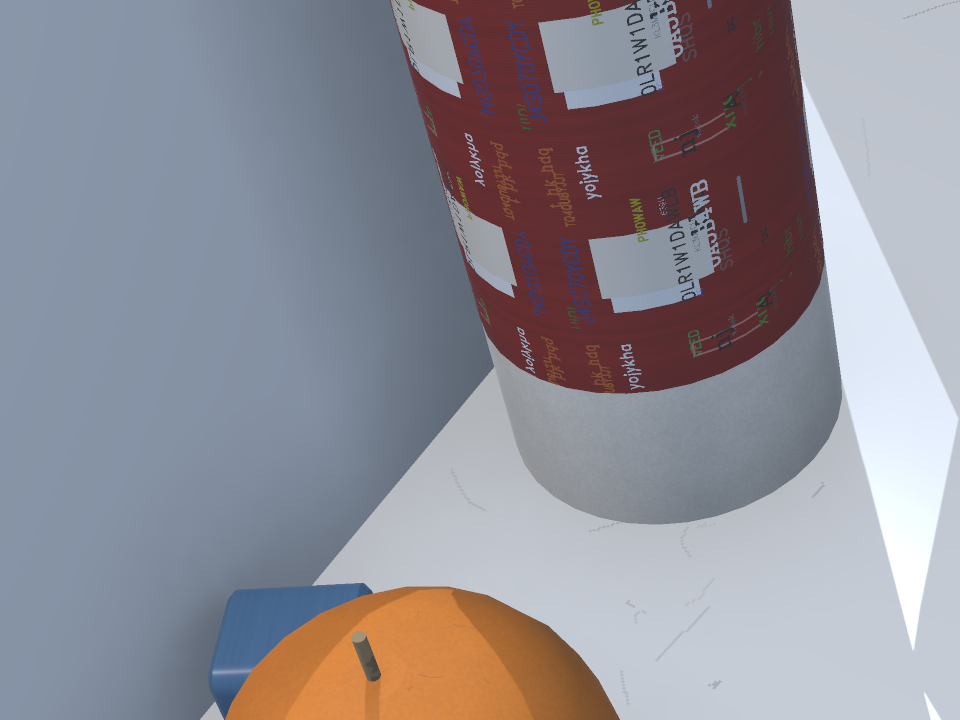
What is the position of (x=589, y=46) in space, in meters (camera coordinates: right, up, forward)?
(0.019, 0.056, 0.372)

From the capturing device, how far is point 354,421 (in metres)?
0.463

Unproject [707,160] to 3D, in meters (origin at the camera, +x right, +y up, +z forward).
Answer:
(0.043, 0.038, 0.394)

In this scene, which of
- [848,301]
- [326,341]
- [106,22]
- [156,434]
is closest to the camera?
[106,22]

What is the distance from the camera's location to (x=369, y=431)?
46.8 centimetres

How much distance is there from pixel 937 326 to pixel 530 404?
0.334ft

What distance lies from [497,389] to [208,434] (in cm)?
9.7

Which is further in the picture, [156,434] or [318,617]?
[156,434]

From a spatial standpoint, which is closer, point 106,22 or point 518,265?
point 106,22

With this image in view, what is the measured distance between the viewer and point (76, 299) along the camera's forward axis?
15.00 inches

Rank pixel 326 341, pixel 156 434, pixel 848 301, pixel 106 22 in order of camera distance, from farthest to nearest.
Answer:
1. pixel 848 301
2. pixel 326 341
3. pixel 156 434
4. pixel 106 22

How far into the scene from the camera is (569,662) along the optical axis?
363 millimetres

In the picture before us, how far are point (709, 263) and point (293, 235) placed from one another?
0.085 meters

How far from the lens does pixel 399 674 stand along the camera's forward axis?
0.348 meters

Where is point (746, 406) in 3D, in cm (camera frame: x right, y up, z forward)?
(5.6, -1.0, 43.7)

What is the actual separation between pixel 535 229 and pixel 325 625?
9.0cm

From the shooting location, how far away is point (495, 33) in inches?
14.73

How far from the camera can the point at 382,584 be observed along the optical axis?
46.0 cm

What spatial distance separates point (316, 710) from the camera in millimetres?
348

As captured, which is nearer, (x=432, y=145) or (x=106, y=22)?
(x=106, y=22)

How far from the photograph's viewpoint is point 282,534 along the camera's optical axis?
451 millimetres

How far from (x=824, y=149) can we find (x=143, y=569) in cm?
22.1

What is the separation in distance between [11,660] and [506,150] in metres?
0.133
